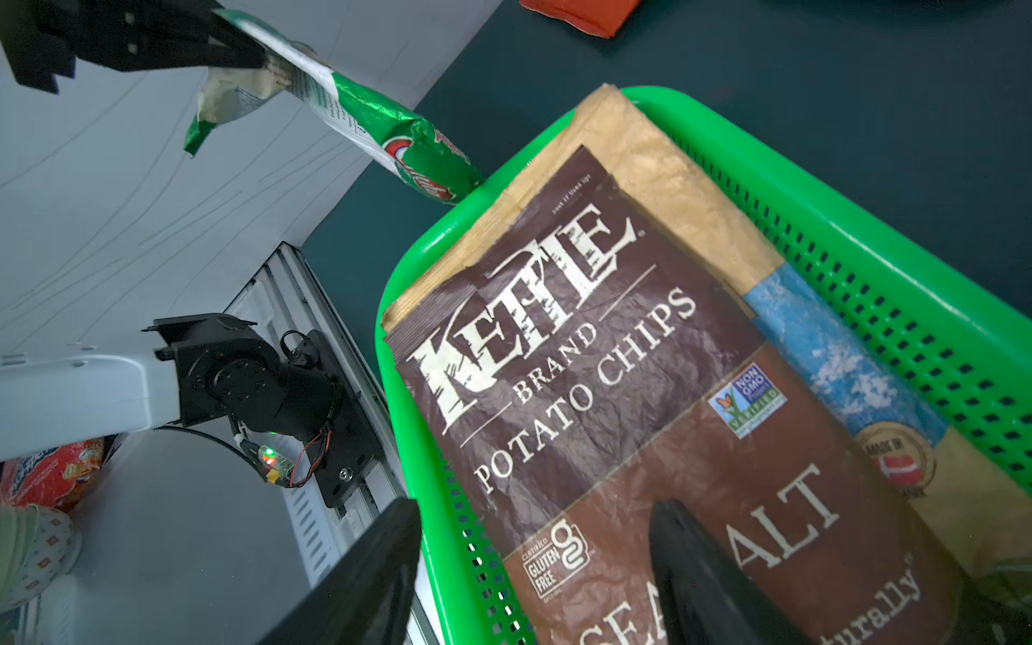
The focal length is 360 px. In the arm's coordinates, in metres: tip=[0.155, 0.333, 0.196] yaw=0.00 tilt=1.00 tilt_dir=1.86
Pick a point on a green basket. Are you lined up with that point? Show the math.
Green basket: at (951, 339)
Going straight down, the gripper lands at: (603, 519)
Offset right in the image ≈ 0.147 m
Offset up in the image ≈ 0.062 m
Image right, in the arm's axes = (cos(yaw), sin(yaw)) = (cos(0.00), sin(0.00)) = (1.000, 0.000)
Image up, in the arm's axes = (-sin(yaw), cos(yaw)) = (0.000, 1.000)
Move = offset right · image right + offset up · image up = 0.147 · (1.000, 0.000) + 0.062 · (0.000, 1.000) = (0.147, 0.062) m
New position = tip + move = (0.155, 0.333) + (0.147, 0.062) = (0.302, 0.395) m
Distance to move = √(0.147² + 0.062²) = 0.160 m
Lined up (within 0.02 m)? 0.160 ≥ 0.02, so no
